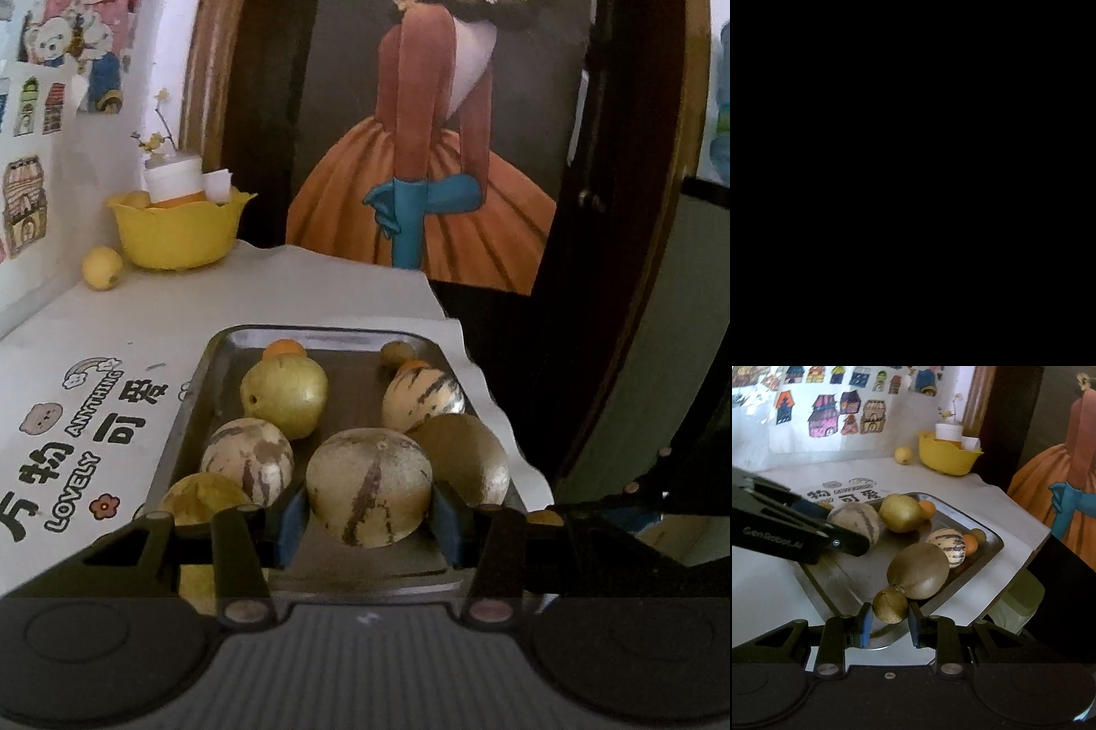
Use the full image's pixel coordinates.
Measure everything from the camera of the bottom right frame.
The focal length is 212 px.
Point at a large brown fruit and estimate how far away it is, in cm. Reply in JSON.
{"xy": [918, 570], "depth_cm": 19.3}
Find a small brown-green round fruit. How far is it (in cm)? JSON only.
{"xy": [890, 607], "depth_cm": 13.9}
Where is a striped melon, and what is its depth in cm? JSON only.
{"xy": [856, 522], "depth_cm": 17.5}
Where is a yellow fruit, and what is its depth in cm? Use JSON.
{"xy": [902, 513], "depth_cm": 27.8}
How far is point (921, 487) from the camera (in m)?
0.464
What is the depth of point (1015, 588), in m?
0.642
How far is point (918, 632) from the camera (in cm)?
10.1
